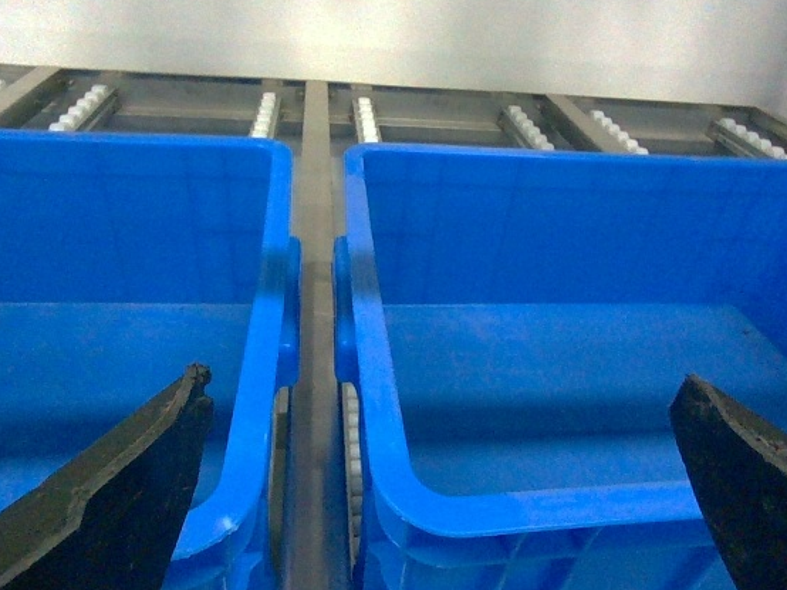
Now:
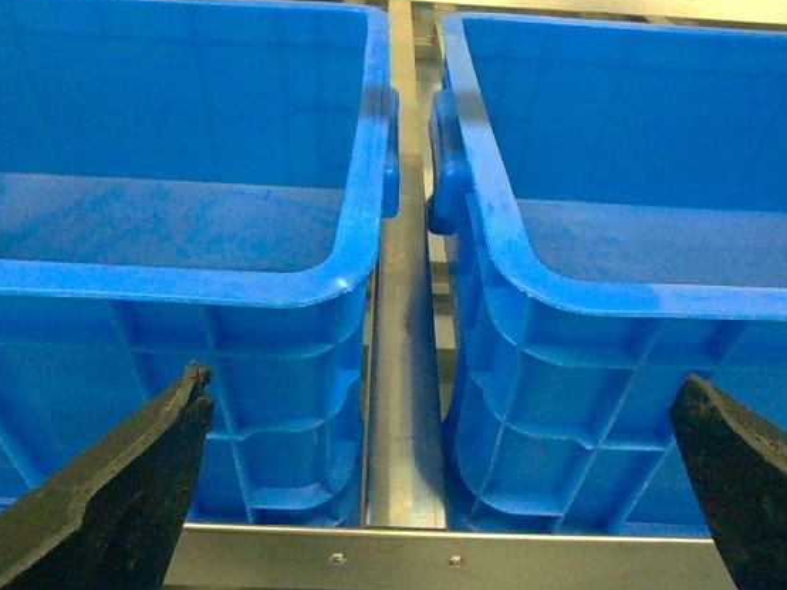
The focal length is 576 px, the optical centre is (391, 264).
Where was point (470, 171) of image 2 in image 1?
[358, 358]
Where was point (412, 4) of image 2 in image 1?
[329, 85]
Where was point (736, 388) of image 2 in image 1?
[600, 565]
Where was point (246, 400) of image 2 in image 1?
out of view
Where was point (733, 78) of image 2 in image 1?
[613, 194]
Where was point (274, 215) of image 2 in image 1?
[187, 337]
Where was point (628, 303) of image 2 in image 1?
[492, 522]
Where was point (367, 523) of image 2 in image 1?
out of view
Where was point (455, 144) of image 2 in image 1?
[348, 309]
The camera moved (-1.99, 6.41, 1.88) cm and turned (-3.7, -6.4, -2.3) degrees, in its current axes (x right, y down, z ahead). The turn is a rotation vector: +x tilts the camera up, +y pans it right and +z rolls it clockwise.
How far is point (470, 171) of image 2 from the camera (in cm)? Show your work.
In image 1: (358, 358)
Lens distortion: small
Corrected for the turn = (358, 358) rotated by (3.7, 6.4, 2.3) degrees = (419, 320)
Disparity in y = 320 - 171 = 149 px
Pixels from centre = 320 - 264 = 56 px
Depth = (focal length * move down - pixels from centre * move ahead) / disparity = (576 * 6.41 - 56 * 1.88) / 149 = (3692.16 - 105.28) / 149 = 3586.88 / 149 = 24.1 cm
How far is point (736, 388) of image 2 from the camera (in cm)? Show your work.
In image 1: (600, 565)
Lens distortion: small
Corrected for the turn = (600, 565) rotated by (3.7, 6.4, 2.3) degrees = (656, 541)
Disparity in y = 541 - 388 = 153 px
Pixels from centre = 541 - 264 = 277 px
Depth = (focal length * move down - pixels from centre * move ahead) / disparity = (576 * 6.41 - 277 * 1.88) / 153 = (3692.16 - 520.76) / 153 = 3171.4 / 153 = 20.7 cm
